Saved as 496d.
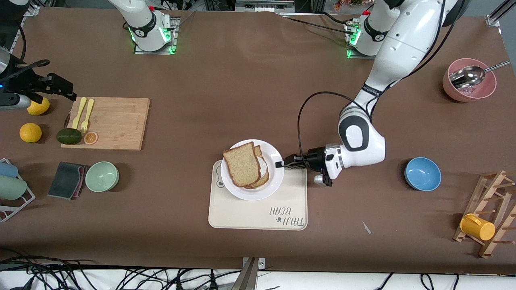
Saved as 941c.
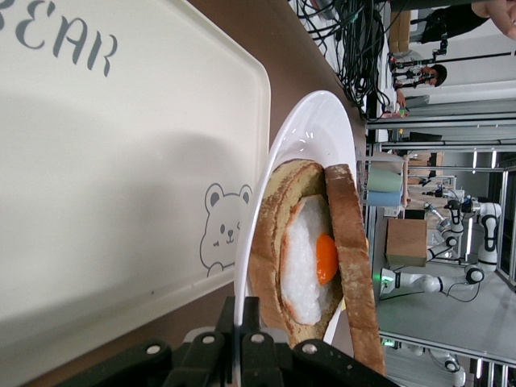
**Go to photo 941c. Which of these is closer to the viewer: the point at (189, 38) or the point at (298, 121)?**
The point at (298, 121).

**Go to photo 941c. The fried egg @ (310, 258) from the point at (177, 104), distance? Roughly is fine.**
18 cm.

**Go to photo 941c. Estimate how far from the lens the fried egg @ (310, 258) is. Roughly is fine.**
20 cm.

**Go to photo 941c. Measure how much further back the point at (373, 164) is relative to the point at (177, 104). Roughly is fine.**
80 cm.

